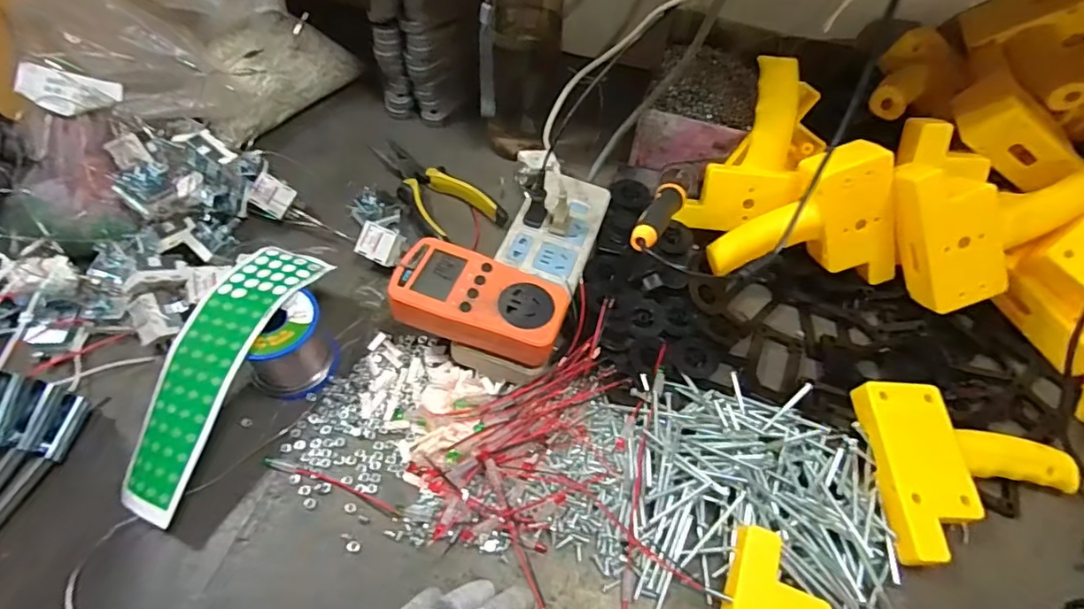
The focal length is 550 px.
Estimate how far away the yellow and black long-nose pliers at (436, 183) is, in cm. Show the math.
Opposite edges: (371, 148), (507, 222)
True size parallel to the image plane ≈ 15.9 cm
Size in pixels = √((507 - 371)² + (222 - 148)²) = 155 px
Depth = focal length · true size / size in pixels = 550 · 15.9 / 155 = 56.4 cm
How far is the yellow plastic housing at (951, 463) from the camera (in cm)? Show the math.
Opposite edges: (875, 475), (1080, 477)
True size parallel to the image plane ≈ 15.0 cm
Size in pixels = √((1080 - 875)² + (477 - 475)²) = 205 px
Depth = focal length · true size / size in pixels = 550 · 15.0 / 205 = 40.2 cm
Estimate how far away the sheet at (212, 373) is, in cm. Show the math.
Opposite edges: (290, 251), (124, 506)
True size parallel to the image plane ≈ 22.3 cm
Size in pixels = √((290 - 124)² + (506 - 251)²) = 304 px
Depth = focal length · true size / size in pixels = 550 · 22.3 / 304 = 40.3 cm
